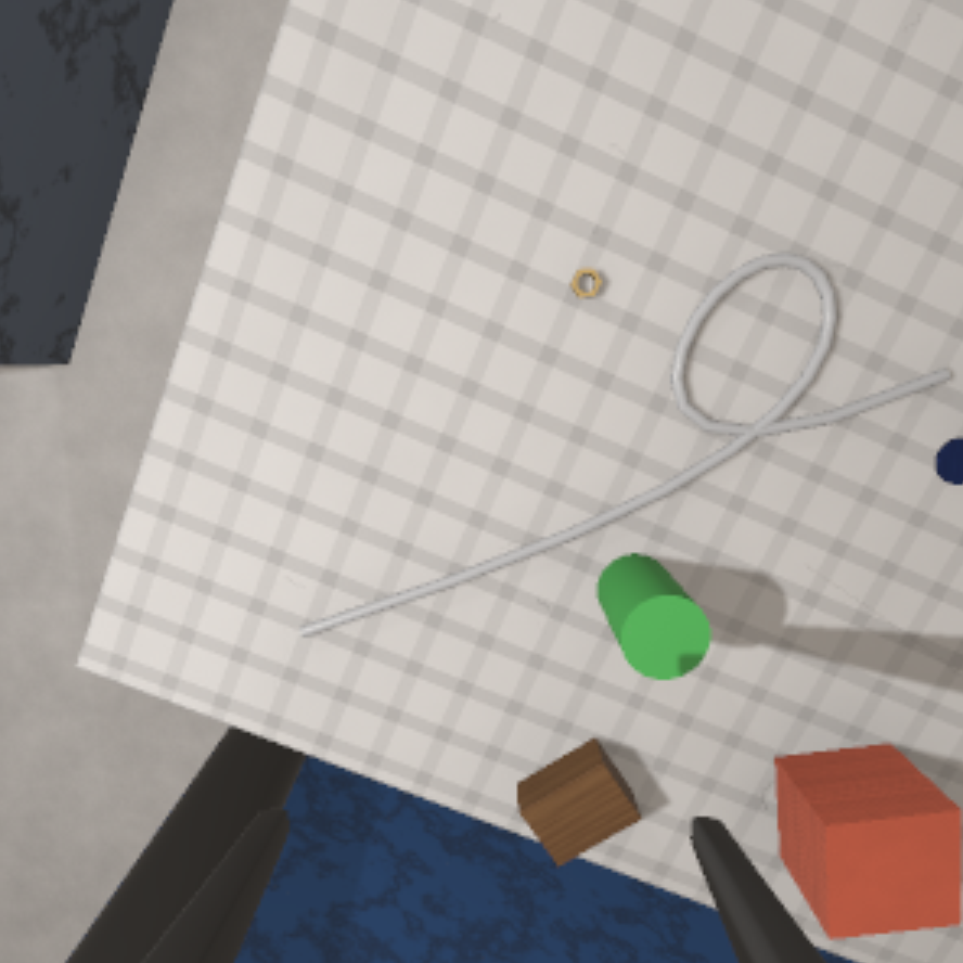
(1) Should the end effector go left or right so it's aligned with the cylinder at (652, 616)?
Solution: right
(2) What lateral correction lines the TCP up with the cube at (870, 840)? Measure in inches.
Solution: right by 5.5 inches
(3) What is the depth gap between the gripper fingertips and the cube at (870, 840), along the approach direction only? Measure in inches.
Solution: 5.3 inches
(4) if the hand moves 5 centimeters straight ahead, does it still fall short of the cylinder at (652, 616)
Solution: yes
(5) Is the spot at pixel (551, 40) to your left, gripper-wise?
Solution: no
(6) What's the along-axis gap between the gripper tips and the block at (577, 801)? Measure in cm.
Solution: 16.0 centimeters
